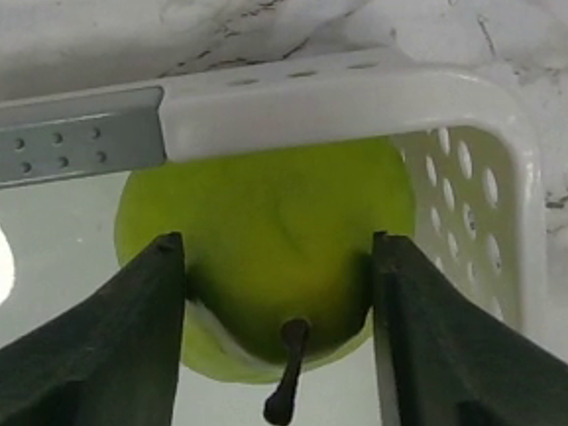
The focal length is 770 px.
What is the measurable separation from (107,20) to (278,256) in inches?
3.66

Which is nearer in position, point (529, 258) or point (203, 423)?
point (529, 258)

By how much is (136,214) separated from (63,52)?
59 mm

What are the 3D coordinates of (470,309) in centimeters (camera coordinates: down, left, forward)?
(1.3, -2.5, 10.2)

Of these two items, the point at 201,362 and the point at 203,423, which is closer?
the point at 201,362

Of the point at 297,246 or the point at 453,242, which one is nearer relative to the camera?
the point at 297,246

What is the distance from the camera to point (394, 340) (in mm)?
108

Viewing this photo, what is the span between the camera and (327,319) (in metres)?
0.146

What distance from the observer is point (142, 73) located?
20.9 cm

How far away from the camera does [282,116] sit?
0.129 m

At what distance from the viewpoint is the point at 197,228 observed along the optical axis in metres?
0.157

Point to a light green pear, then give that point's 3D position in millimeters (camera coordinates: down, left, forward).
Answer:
(266, 211), at (-1, 3, 151)

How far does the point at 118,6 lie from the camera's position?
201mm

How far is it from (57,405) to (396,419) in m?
0.050

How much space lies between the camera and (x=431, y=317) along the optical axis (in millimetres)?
100

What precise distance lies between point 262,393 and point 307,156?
11.9cm

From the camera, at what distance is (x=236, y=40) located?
0.675 feet

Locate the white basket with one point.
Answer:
(335, 85)

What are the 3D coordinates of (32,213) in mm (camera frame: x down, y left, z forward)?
(0, 71, 223)
